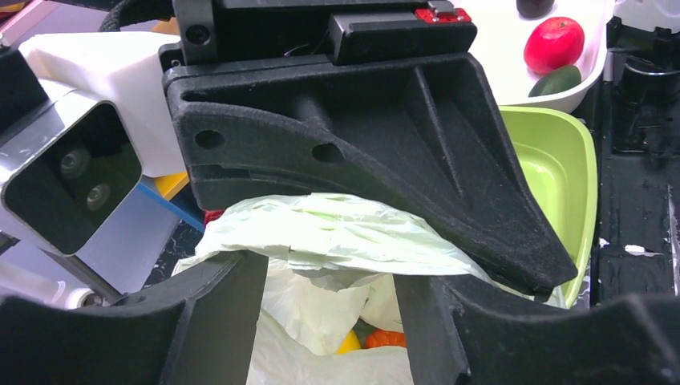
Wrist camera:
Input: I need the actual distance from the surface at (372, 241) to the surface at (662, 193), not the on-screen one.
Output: 46.9 cm
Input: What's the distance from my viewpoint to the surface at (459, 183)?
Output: 10.7 cm
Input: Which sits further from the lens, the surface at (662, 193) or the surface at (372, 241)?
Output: the surface at (662, 193)
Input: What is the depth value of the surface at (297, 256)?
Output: 9.7 cm
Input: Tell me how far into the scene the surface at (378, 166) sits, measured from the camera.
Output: 9.9 cm
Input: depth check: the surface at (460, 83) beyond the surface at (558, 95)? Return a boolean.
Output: false
